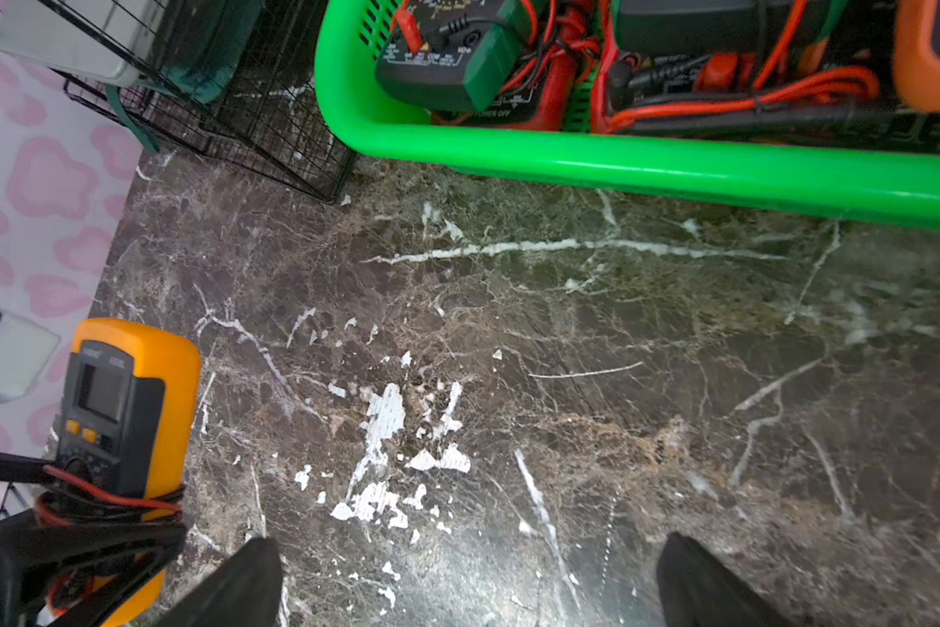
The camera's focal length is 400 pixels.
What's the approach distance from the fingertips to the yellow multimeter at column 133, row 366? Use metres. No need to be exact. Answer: 0.10 m
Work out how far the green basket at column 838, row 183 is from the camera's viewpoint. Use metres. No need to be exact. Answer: 0.12 m
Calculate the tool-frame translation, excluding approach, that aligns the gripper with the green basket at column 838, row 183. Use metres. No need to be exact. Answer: Right: 0.11 m; up: 0.07 m
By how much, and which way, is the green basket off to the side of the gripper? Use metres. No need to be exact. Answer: Right: 0.11 m
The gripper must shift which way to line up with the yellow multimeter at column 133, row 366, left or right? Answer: Left
